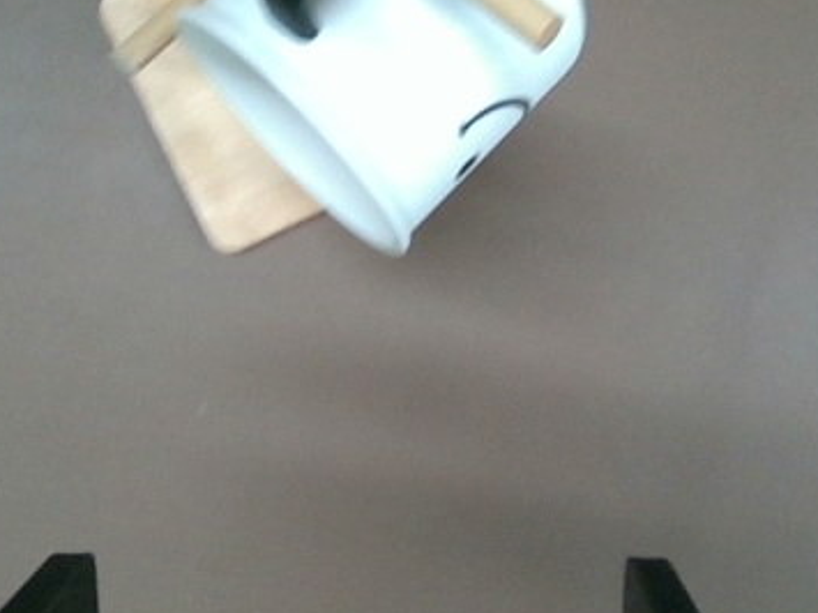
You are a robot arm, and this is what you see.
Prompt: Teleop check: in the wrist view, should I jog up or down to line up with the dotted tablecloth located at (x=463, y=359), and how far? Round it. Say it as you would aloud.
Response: No dotted tablecloth in this image.

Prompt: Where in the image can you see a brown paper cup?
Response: Can't see any brown paper cup.

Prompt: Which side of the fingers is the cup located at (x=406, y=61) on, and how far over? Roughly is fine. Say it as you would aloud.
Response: Right seven millimetres.

